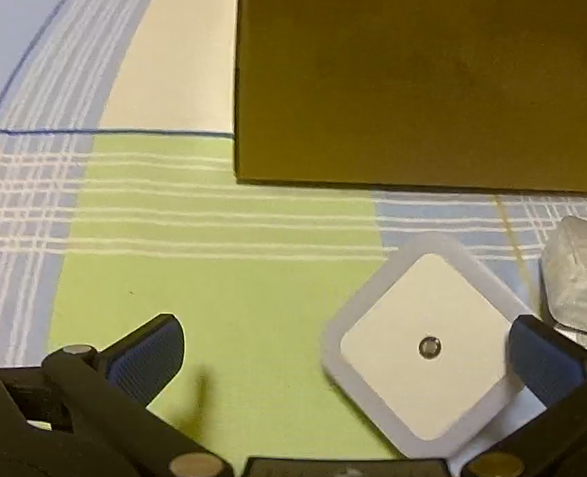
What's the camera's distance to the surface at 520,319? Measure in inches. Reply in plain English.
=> In camera coordinates, the surface at 520,319 has a depth of 5.1 inches.
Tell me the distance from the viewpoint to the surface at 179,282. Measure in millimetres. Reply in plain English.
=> The estimated depth of the surface at 179,282 from the camera is 214 millimetres.
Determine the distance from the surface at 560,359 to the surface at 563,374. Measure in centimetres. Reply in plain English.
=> The vector from the surface at 560,359 to the surface at 563,374 has a length of 0.4 centimetres.
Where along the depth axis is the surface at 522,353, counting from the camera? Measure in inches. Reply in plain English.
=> The camera sees the surface at 522,353 at a depth of 4.9 inches.
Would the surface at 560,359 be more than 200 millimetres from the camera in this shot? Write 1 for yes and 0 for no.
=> 0
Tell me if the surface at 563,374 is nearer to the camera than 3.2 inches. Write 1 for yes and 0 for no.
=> 0
